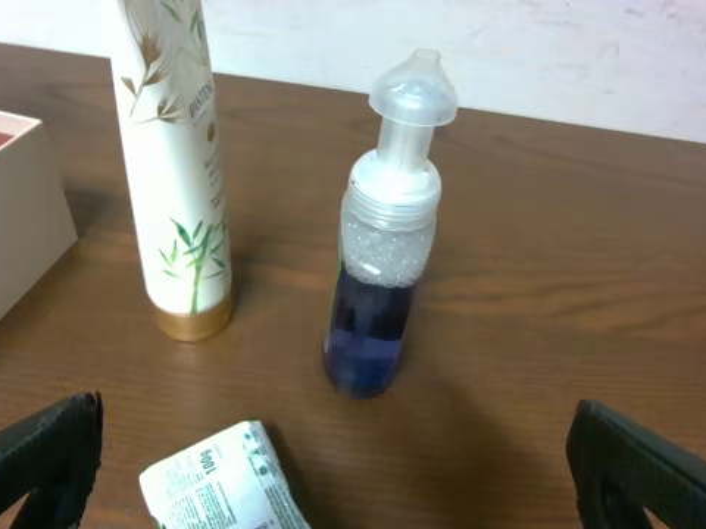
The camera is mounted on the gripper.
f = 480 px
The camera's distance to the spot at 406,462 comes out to 9.8 inches.
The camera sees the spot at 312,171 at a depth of 17.4 inches.
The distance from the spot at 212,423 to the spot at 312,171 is 10.3 inches.
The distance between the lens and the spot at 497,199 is 17.7 inches.
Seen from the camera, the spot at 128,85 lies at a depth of 6.9 inches.
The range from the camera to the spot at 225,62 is 22.6 inches.
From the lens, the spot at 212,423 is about 9.8 inches away.
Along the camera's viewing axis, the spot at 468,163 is 19.3 inches out.
